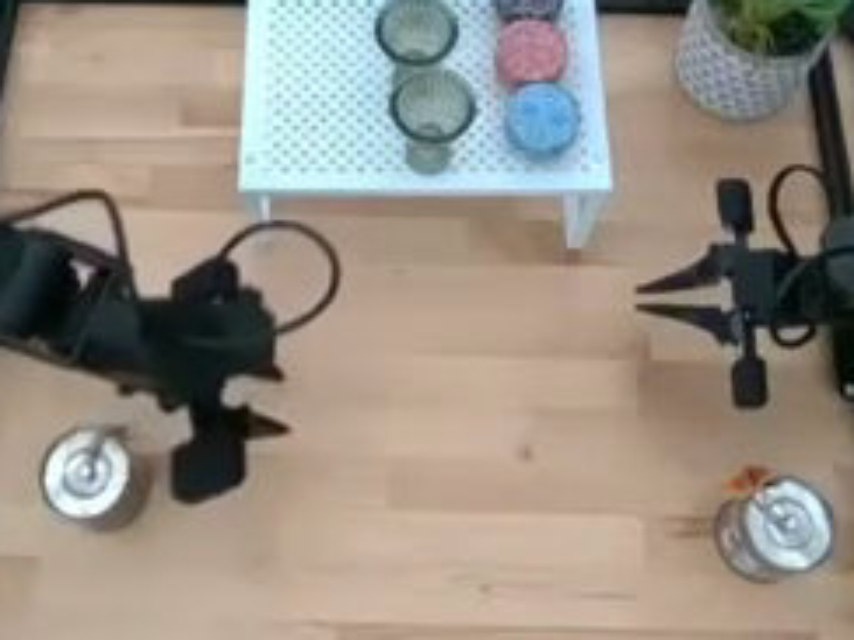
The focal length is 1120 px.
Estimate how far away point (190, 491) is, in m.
0.791
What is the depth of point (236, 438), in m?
0.800
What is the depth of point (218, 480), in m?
0.780
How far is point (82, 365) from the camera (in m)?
0.765
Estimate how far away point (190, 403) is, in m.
0.825
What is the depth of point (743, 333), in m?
0.909
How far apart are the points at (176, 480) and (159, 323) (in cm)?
15.4
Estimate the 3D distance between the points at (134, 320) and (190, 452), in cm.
15.2
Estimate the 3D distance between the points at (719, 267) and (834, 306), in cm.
9.4
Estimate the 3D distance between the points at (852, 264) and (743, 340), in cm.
12.7
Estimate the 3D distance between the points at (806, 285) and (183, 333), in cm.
49.8
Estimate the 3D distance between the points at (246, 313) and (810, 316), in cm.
45.2
